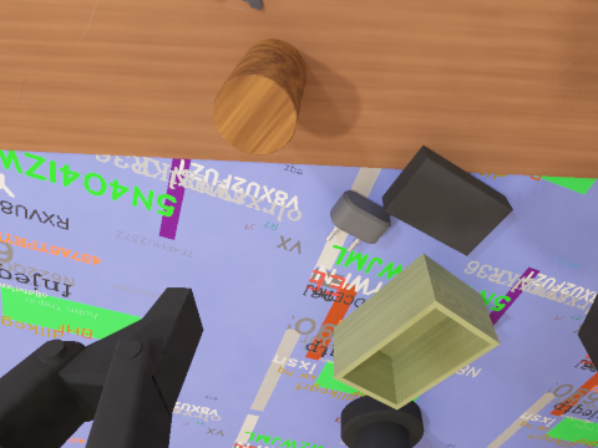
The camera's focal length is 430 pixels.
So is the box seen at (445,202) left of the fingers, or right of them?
Confirmed: right.
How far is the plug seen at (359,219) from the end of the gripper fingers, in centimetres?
19.2 centimetres, roughly.
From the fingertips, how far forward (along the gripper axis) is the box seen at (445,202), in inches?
Roughly 6.8 inches ahead of the tips.
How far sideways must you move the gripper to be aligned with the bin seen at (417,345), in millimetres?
I'd say 51 millimetres right.
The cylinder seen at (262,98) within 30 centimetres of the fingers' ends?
Yes
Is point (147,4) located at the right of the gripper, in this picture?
No
